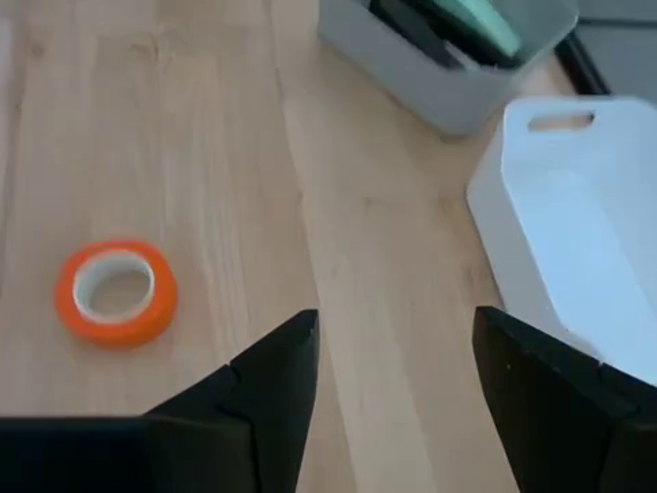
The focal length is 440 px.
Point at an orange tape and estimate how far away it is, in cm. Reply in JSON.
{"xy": [111, 258], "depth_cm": 25.7}
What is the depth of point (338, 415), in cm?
26.6
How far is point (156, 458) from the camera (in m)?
0.036
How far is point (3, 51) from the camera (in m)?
0.335
